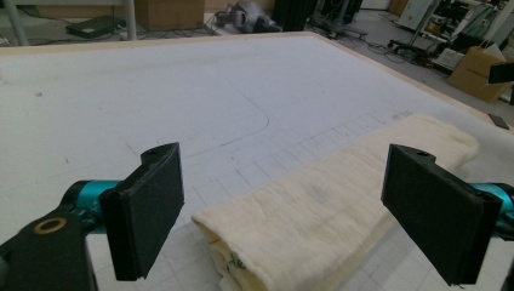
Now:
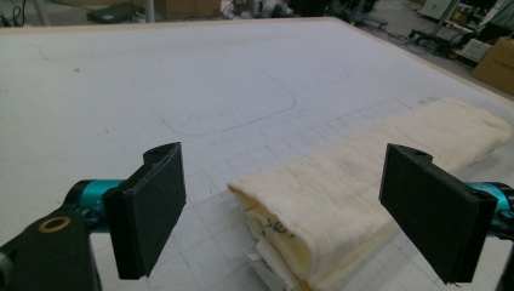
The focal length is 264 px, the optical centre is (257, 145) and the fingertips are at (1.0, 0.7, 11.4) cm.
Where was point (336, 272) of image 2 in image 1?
out of view
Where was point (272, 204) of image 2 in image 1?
[233, 240]
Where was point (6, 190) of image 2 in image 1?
out of view
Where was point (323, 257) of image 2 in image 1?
out of view
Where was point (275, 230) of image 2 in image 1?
[238, 267]
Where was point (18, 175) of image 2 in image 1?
out of view
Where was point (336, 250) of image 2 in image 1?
[298, 288]
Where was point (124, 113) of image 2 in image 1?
[87, 140]
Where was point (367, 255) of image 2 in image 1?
[336, 285]
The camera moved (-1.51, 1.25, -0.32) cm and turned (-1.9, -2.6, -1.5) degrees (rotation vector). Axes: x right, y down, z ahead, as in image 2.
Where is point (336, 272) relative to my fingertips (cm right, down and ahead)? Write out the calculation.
Same point in image 1: out of view, so can't triangulate
Depth by eye ≈ 14.1 cm
Right of the camera = (x − centre x) × depth / focal length = (336 − 257) × 14.1 / 264 = 4.2 cm
Down from the camera = (y − centre y) × depth / focal length = (272 − 145) × 14.1 / 264 = 6.8 cm
From the fingertips = (right, down, depth) − fingertips = (4.2, 6.8, 14.1) − (1.0, 0.7, 11.4) = (3.2, 6.1, 2.7) cm
Is that point where the fingertips would close? no
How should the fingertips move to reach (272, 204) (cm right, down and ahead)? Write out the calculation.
Same point in image 1: (233, 240)
Lens distortion: small
With the camera's turn undone = (233, 240) rotated by (1.9, 2.6, 1.5) degrees = (243, 229)
Shift in x = 243 − 272 = -29 px
Pixels from centre = 243 − 257 = -14 px
Depth = (focal length × move right − pixels from centre × move ahead) / shift = (264 × (-1.51) − (-14) × (-0.32)) / (-29) = (-398.64 − 4.48) / (-29) = -403.12 / (-29) = 13.9 cm
Right of the camera = (x − centre x) × depth / focal length = (272 − 257) × 13.9 / 264 = 0.8 cm
Down from the camera = (y − centre y) × depth / focal length = (204 − 145) × 13.9 / 264 = 3.1 cm
From the fingertips = (right, down, depth) − fingertips = (0.8, 3.1, 13.9) − (1.0, 0.7, 11.4) = (-0.2, 2.4, 2.5) cm
Is that point where the fingertips would close? no
